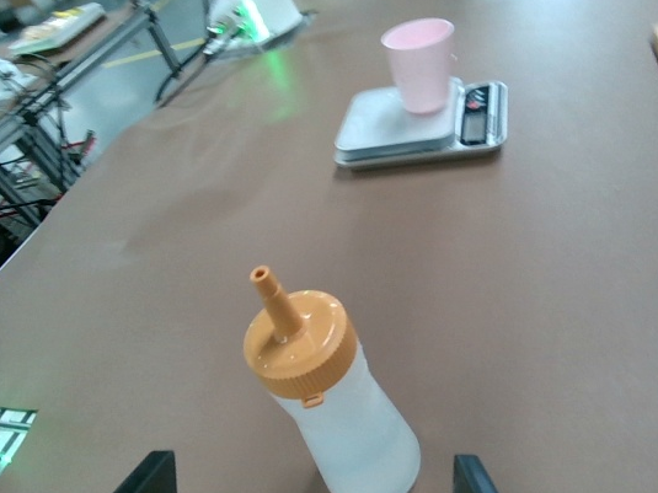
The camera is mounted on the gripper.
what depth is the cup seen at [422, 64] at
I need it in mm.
515 millimeters, roughly.
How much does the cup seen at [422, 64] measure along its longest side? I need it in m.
Somewhere around 0.102 meters.
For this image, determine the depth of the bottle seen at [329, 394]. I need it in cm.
Depth: 22.5 centimeters.
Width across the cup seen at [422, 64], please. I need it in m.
Roughly 0.066 meters.
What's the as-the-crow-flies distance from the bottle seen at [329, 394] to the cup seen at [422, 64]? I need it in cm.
Somewhere around 42.3 centimeters.
